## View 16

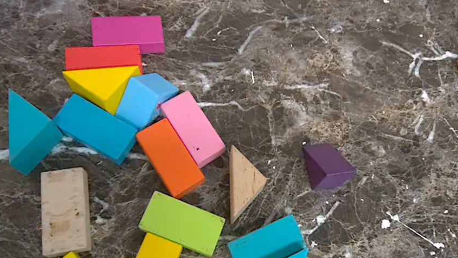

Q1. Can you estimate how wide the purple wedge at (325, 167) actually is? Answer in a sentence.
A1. I'd estimate 3.7 centimeters.

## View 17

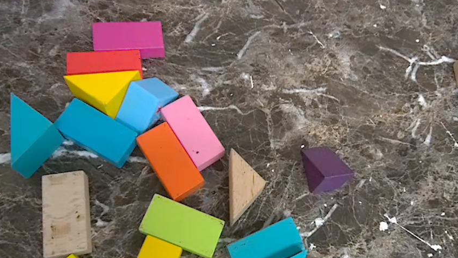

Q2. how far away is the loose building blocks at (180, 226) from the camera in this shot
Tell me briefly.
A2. Around 28.8 centimeters.

